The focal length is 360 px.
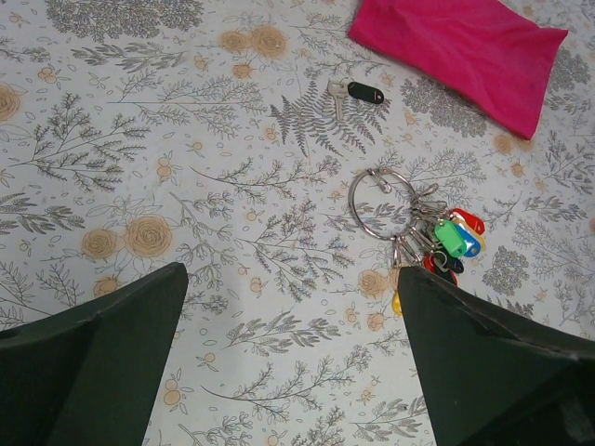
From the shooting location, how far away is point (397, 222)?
40.2 cm

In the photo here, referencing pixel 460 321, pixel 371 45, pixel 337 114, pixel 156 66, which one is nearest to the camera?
pixel 460 321

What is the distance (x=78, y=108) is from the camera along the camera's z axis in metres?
0.338

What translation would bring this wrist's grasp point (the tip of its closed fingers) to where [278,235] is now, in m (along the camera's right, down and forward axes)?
(-0.018, -0.011, 0.210)

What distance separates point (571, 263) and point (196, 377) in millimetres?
470

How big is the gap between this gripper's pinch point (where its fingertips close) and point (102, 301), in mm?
72

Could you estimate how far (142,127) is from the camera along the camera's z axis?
1.148ft

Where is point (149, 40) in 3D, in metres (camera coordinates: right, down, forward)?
(-0.159, -0.198, 0.377)

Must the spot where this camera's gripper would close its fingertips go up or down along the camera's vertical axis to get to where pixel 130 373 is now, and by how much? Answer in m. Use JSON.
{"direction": "down", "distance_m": 0.022}

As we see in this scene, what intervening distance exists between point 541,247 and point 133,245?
471 millimetres

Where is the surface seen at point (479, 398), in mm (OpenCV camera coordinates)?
(43, 41, 86)

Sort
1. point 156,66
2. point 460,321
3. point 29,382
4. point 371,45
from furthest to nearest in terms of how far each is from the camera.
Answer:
1. point 371,45
2. point 156,66
3. point 460,321
4. point 29,382

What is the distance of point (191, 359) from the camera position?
30.8 cm

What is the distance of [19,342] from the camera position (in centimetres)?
6.8

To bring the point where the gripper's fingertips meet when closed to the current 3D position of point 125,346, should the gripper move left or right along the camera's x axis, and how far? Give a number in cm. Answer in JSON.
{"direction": "left", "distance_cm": 4.4}

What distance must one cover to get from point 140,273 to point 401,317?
0.256 meters

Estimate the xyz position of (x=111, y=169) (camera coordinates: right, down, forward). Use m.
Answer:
(-0.174, -0.054, 0.331)

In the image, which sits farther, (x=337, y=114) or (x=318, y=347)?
(x=337, y=114)

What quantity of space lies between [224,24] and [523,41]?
435mm

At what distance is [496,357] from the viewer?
0.079 meters

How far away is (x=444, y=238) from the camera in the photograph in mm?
398

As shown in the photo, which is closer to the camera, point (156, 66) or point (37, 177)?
point (37, 177)

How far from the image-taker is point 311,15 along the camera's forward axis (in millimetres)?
449

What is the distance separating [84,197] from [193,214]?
95 millimetres

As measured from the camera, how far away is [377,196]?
404 millimetres

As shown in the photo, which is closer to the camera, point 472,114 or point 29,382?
point 29,382

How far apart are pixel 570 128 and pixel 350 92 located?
13.99 inches
